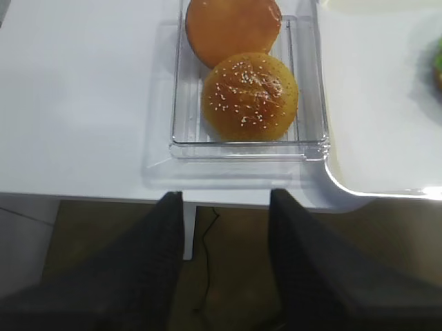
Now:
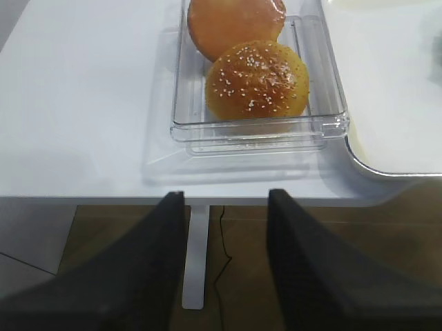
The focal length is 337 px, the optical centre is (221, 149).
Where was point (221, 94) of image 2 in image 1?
[216, 108]
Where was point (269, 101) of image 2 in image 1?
[260, 119]
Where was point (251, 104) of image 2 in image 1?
[243, 120]
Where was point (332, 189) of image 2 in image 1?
[311, 199]
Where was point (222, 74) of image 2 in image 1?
[218, 88]
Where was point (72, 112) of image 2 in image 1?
[74, 109]
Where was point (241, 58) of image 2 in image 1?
[236, 73]
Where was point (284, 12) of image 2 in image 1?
[279, 20]
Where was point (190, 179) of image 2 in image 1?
[186, 184]
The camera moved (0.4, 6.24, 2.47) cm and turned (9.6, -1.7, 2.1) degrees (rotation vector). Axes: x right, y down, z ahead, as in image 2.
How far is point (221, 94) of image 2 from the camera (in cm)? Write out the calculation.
In image 1: (216, 108)
Lens distortion: small
Without the rotation = (216, 108) rotated by (-9.6, 1.7, -2.1) degrees = (226, 165)
Shift in y = 165 - 94 = 71 px
Pixels from centre = 165 - 149 = 16 px
Depth = (focal length × move down - pixels from centre × move ahead) / shift = (337 × 6.24 - 16 × 2.47) / 71 = (2102.88 - 39.52) / 71 = 2063.36 / 71 = 29.1 cm
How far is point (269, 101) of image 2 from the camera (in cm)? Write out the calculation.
In image 1: (260, 119)
Lens distortion: small
Without the rotation = (260, 119) rotated by (-9.6, 1.7, -2.1) degrees = (270, 174)
Shift in y = 174 - 101 = 73 px
Pixels from centre = 174 - 149 = 25 px
Depth = (focal length × move down - pixels from centre × move ahead) / shift = (337 × 6.24 - 25 × 2.47) / 73 = (2102.88 - 61.75) / 73 = 2041.13 / 73 = 28.0 cm
